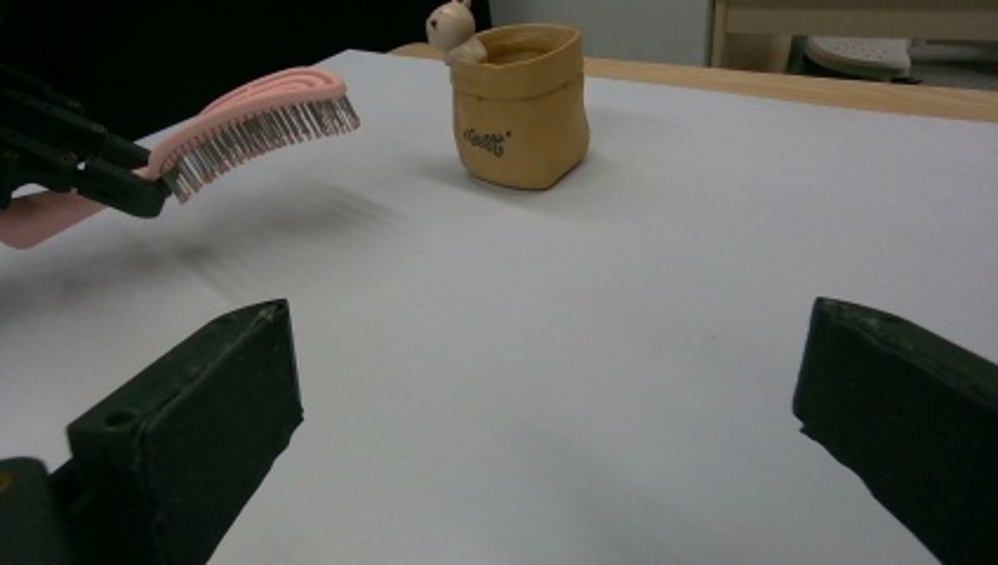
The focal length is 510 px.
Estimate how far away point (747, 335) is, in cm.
19.9
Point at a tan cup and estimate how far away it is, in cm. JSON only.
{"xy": [521, 125], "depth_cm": 28.2}
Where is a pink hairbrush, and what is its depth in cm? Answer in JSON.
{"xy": [288, 109], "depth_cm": 28.0}
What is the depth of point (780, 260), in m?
0.228
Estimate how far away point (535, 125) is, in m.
0.283
